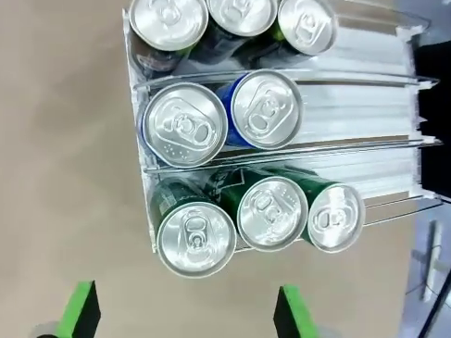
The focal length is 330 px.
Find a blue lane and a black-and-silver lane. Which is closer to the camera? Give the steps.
Blue lane: pixel (265, 108), depth ≈ 20.0 cm
Black-and-silver lane: pixel (385, 53), depth ≈ 34.2 cm
Compare the depths: 20.0 < 34.2
Closer to the camera: blue lane
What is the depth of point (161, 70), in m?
0.27
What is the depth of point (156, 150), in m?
0.20
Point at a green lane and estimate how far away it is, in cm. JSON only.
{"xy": [195, 238], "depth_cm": 21.1}
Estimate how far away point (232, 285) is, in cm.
37.9
